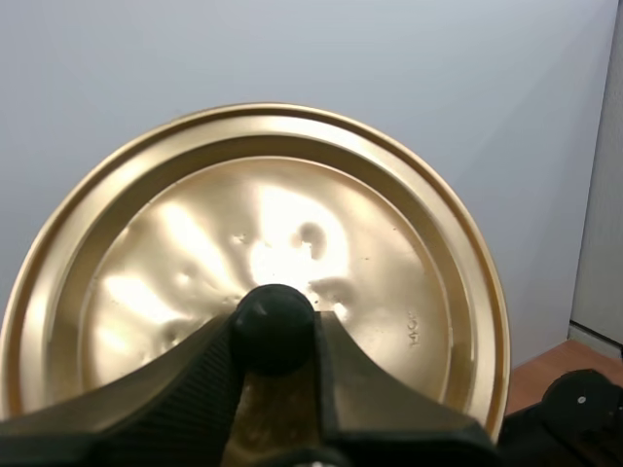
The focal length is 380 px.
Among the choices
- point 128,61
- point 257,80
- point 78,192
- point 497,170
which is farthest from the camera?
point 497,170

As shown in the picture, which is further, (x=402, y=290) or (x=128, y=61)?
(x=128, y=61)

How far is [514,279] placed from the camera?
0.641 meters

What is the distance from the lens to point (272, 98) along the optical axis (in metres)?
0.363

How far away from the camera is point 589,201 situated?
677mm

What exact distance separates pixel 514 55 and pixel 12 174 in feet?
1.889

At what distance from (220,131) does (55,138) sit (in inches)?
8.84

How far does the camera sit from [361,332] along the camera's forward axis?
14.4cm

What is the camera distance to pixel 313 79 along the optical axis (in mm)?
380

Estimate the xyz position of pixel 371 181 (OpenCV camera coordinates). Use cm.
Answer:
(2.2, -2.1, 15.7)

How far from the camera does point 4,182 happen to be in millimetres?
289

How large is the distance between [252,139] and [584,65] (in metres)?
0.643

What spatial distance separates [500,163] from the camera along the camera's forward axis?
54.6cm

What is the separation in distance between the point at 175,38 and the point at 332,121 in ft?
0.762

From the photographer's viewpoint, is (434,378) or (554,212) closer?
(434,378)

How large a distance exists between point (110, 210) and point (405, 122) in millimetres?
377

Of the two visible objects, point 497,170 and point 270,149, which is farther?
point 497,170

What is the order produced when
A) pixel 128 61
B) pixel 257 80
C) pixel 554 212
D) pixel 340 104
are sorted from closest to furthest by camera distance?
pixel 128 61
pixel 257 80
pixel 340 104
pixel 554 212

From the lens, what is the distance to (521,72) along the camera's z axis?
1.694 feet

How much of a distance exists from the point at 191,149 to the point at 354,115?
29.3cm

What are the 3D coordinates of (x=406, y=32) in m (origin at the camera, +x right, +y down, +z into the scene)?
(0.098, -0.222, 0.417)

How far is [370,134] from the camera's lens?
155 millimetres

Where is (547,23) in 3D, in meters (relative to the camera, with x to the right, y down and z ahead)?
(0.314, -0.287, 0.514)
